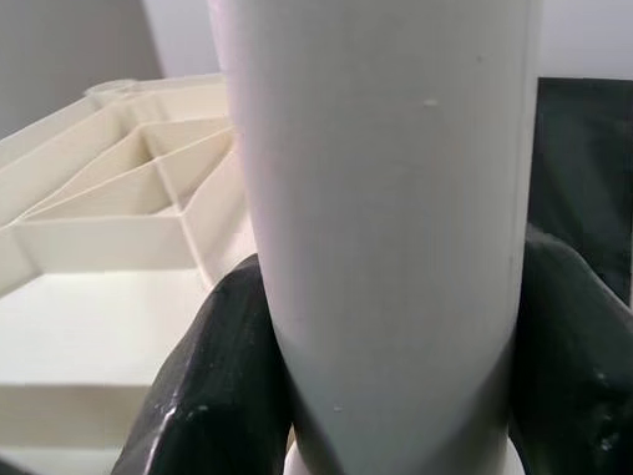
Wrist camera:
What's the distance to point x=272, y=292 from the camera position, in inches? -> 2.5 in
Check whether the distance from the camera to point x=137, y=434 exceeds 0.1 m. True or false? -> False
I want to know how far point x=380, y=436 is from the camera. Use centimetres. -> 6.6 cm
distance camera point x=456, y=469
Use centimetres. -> 6.7 cm
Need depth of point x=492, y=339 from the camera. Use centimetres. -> 6.3 cm
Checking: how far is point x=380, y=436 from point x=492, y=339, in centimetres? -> 1.9 cm
